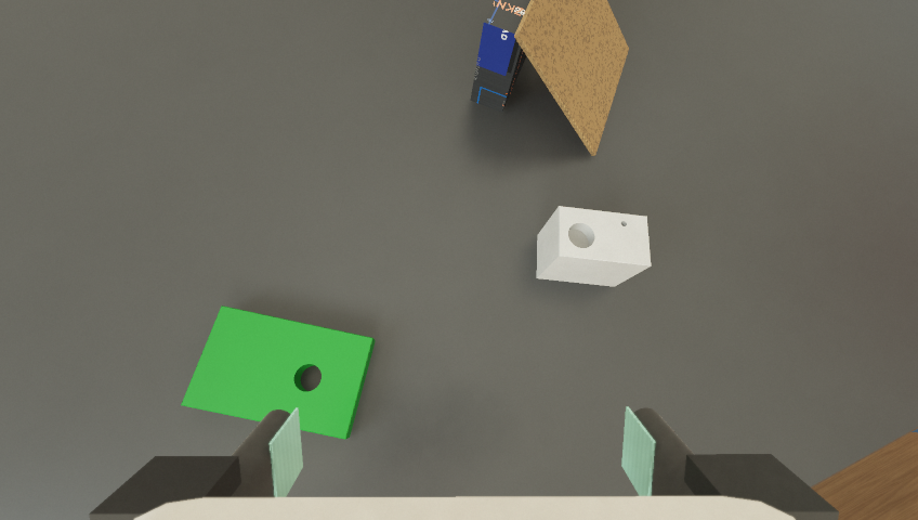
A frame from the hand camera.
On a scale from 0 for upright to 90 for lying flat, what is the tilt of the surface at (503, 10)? 90 degrees.
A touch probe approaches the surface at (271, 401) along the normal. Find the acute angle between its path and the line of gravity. 0 degrees.
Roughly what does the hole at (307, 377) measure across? 18 mm.
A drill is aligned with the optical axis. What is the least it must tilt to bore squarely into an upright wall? 70 degrees.
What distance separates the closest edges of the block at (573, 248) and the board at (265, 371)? 136 mm.
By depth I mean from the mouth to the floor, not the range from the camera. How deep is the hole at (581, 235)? 11 mm.
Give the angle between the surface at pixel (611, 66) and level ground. 42 degrees.
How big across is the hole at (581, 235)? 19 mm.
